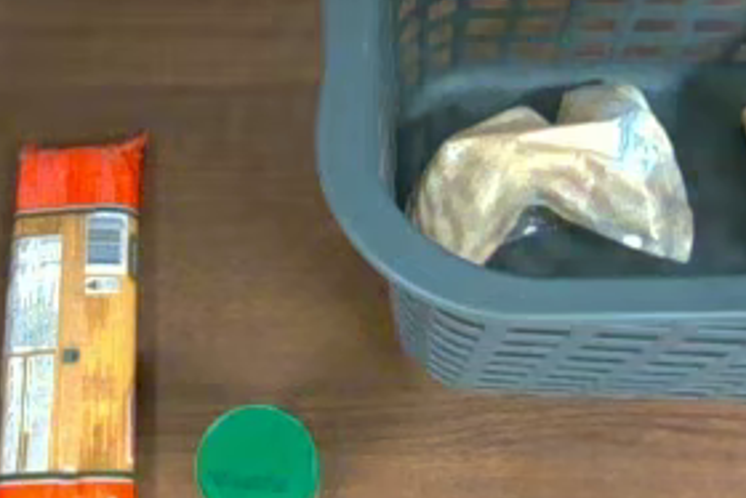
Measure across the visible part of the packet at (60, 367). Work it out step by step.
True size ≈ 8.4 cm
Edges: (3, 367), (134, 369)
Apparent size = √((134 − 3)² + (369 − 367)²) = 131 px
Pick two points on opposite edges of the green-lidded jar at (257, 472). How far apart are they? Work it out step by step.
True size ≈ 6.4 cm
Edges: (198, 472), (318, 472)
Apparent size = 318 − 198 = 120 px
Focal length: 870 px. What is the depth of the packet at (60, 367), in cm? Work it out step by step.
Distance = focal length × true size ÷ apparent size = 870 × 8.4 ÷ 131 = 55.8 cm
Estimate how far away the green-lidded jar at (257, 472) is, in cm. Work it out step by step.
Distance = focal length × true size ÷ apparent size = 870 × 6.4 ÷ 120 = 46.4 cm
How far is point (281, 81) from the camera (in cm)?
64.1
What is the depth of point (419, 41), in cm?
55.2
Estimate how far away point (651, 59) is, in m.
0.568
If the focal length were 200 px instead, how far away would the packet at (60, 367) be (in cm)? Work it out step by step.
Distance = focal length × true size ÷ apparent size = 200 × 8.4 ÷ 131 = 12.8 cm
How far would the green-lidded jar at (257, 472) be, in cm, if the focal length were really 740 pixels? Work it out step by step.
Distance = focal length × true size ÷ apparent size = 740 × 6.4 ÷ 120 = 39.5 cm
